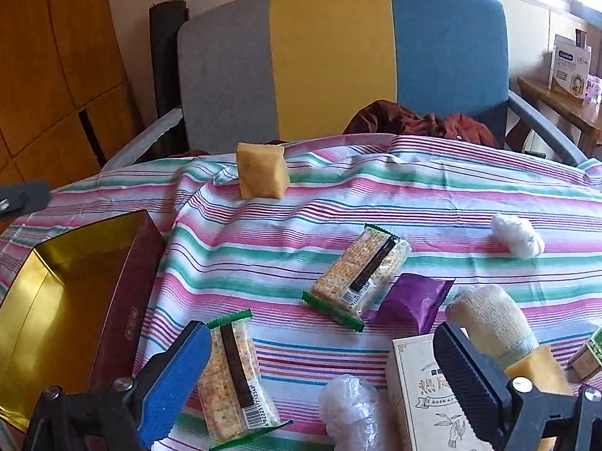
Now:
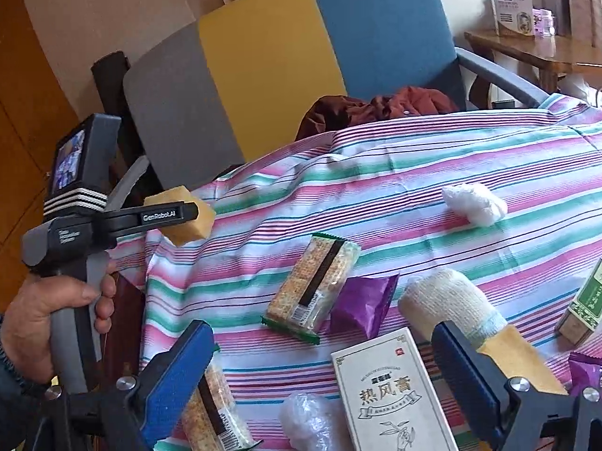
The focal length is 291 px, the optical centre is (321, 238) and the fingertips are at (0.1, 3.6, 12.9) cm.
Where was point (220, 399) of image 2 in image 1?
[250, 369]
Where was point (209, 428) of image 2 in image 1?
[232, 399]
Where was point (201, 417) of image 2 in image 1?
[224, 385]
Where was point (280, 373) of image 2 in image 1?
[316, 354]
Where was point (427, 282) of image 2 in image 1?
[481, 292]
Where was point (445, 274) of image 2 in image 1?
[496, 289]
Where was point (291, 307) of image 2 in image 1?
[341, 289]
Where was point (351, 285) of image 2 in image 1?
[407, 280]
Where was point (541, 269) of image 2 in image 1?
[563, 308]
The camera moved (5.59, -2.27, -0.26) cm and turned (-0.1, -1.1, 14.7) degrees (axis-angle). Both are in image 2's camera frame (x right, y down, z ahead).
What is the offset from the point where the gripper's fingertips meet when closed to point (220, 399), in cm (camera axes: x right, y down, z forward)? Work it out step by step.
Match in image 1: (250, 369)
Lens distortion: too large to triangulate
Depth ~ 18.7 cm
Right of the camera ~ -7.7 cm
Down from the camera ~ 12.2 cm
Offset = (right, down, depth) - fingertips = (-7.7, 12.2, 18.7) - (0.1, 3.6, 12.9) = (-7.8, 8.6, 5.8) cm
Would the fingertips close on that exact spot? no
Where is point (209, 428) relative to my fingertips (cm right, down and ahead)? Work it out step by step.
Match in image 1: (232, 399)
Lens distortion: too large to triangulate
Depth ~ 16.9 cm
Right of the camera ~ -8.3 cm
Down from the camera ~ 14.0 cm
Offset = (right, down, depth) - fingertips = (-8.3, 14.0, 16.9) - (0.1, 3.6, 12.9) = (-8.4, 10.4, 4.0) cm
Would the fingertips close on that exact spot? no
